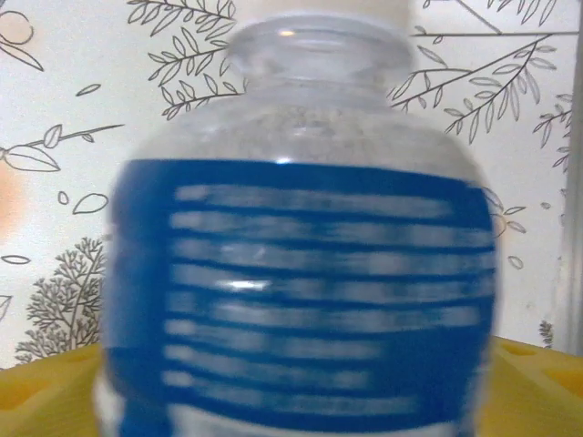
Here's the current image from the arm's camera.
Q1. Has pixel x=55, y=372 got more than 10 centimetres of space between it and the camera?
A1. Nope.

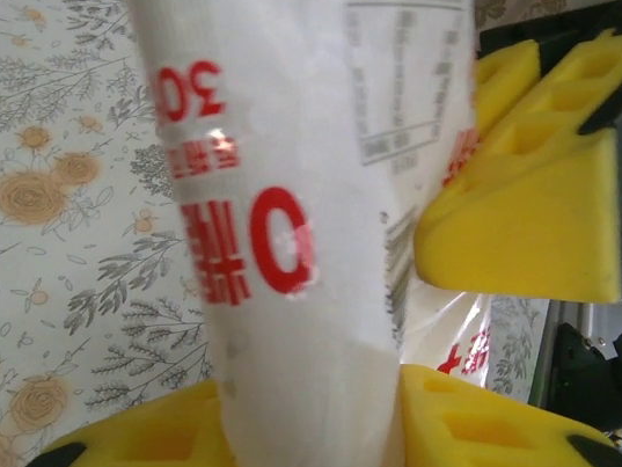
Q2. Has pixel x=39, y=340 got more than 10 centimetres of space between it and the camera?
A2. Yep.

